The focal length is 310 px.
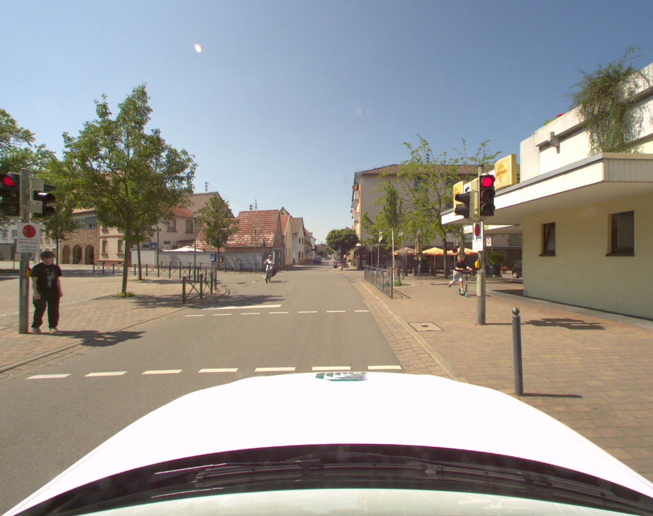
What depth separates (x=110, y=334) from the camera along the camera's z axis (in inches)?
260

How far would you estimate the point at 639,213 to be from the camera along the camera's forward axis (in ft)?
22.0

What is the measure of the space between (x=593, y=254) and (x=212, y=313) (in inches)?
400

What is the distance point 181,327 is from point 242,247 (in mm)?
32519

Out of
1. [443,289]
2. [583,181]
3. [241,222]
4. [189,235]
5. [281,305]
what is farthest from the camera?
[189,235]

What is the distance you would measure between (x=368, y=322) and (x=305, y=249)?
60.6 metres

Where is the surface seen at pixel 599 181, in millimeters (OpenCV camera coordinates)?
(4825, -1333, 5382)

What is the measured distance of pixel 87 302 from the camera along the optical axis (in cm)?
1101

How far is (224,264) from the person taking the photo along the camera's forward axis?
3523 centimetres

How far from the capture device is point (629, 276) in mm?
6910

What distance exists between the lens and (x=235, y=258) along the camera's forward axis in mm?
34832

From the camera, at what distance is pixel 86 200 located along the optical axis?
11777 mm

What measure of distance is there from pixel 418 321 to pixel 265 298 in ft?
22.3

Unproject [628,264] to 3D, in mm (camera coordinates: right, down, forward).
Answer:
(6875, 141, 6950)

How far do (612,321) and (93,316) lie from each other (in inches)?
471

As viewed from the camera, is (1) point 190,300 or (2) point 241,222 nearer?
(1) point 190,300

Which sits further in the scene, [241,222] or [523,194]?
[241,222]

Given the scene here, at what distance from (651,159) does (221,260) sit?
3444 cm

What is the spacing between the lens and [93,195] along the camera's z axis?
1202 centimetres

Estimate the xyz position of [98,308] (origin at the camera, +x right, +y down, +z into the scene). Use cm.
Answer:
(-681, 149, 964)

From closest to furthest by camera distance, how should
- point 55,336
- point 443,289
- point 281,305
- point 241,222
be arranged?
point 55,336 → point 281,305 → point 443,289 → point 241,222

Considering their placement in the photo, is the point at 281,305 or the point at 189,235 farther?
the point at 189,235

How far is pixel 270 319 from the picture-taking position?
752cm
